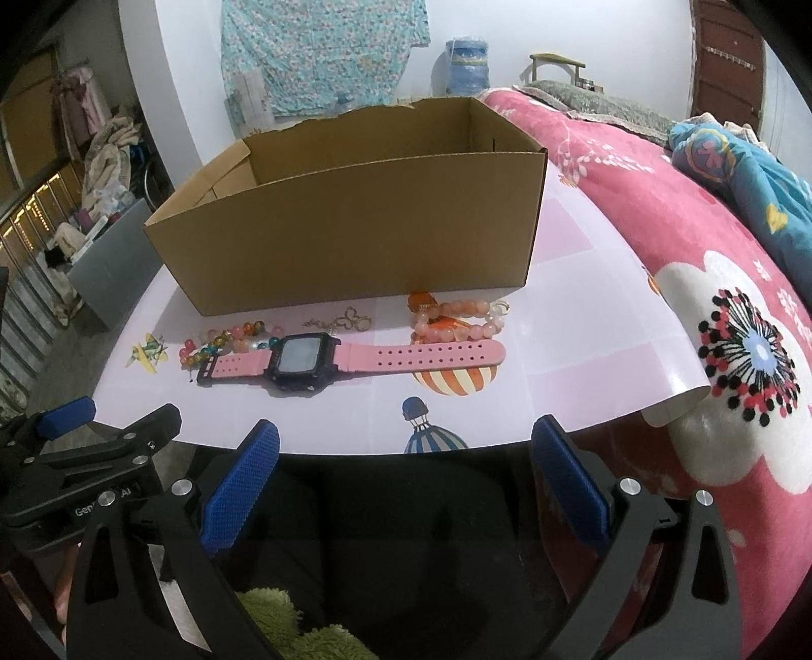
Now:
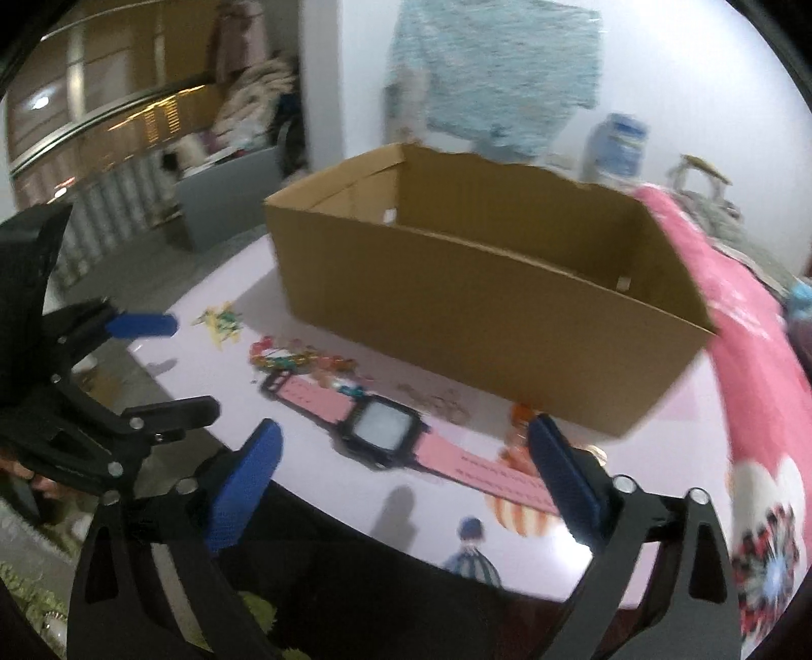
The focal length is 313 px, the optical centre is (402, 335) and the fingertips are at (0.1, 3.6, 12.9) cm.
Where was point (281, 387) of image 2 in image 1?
[212, 370]
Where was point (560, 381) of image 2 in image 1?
[433, 255]
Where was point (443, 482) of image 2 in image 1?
[371, 379]
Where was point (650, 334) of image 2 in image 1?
[483, 178]
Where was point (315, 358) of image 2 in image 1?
[230, 334]
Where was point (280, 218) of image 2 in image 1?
[162, 231]
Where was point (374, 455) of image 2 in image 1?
[302, 381]
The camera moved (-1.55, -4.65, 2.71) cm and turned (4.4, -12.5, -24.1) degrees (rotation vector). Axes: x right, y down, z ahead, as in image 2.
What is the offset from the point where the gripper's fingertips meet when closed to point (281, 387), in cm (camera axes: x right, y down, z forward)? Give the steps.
Match in image 1: (212, 370)
Lens distortion: too large to triangulate
Estimated depth ≈ 21.3 cm
Right of the camera ≈ -8.8 cm
Down from the camera ≈ 3.7 cm
Offset = (right, down, depth) - fingertips = (-8.8, 3.7, 21.3) - (0.1, 3.6, 12.9) = (-8.9, 0.1, 8.4) cm
Between the fingers? no
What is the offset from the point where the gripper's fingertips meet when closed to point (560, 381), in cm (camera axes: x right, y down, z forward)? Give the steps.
Match in image 1: (433, 255)
Lens distortion: too large to triangulate
Estimated depth ≈ 17.7 cm
Right of the camera ≈ 9.9 cm
Down from the camera ≈ 2.9 cm
Offset = (right, down, depth) - fingertips = (9.9, 2.9, 17.7) - (0.1, 3.6, 12.9) = (9.8, -0.7, 4.8) cm
Between the fingers? no
